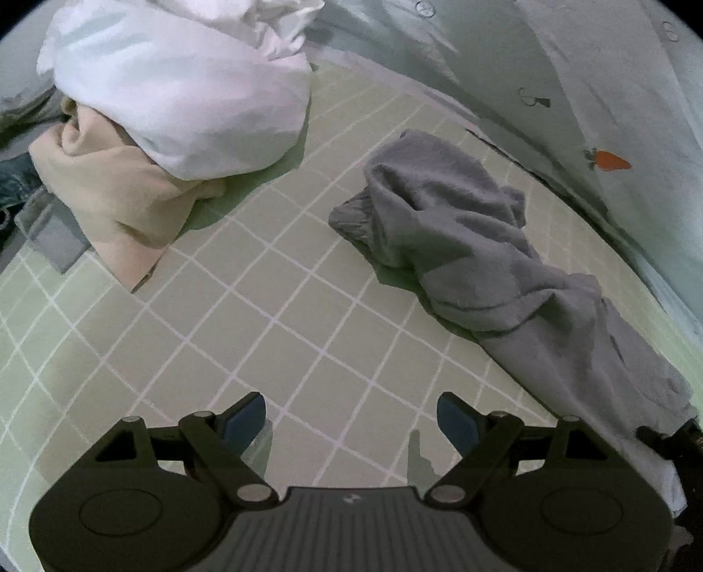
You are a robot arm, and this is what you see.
What is the distance between the point at (159, 143) and the white garment seen at (175, 88), measured point to point, in cm?
=> 4.0 centimetres
What is the distance between the point at (556, 203) and the peach garment seen at (110, 193), measured point to point, in cm?
=> 51.4 centimetres
What is the distance between the point at (557, 112) and the small orange carrot seen at (608, 160), measured point to point, in cm?
=> 9.5 centimetres
What is the distance between the point at (541, 412) and the point at (71, 263), measured point to point, in cm?
=> 39.2 centimetres
What is the distance between the point at (316, 126) and the point at (581, 266), measured point to point, in cm?
=> 36.1 centimetres
Depth to the white garment seen at (175, 88), please. In cm, please.
=> 14.9 centimetres
Which is closer: the point at (581, 266), the peach garment seen at (110, 193)?
=> the peach garment seen at (110, 193)
Guess how far the point at (556, 203) is from the lens. In cm, please.
=> 38.3 centimetres
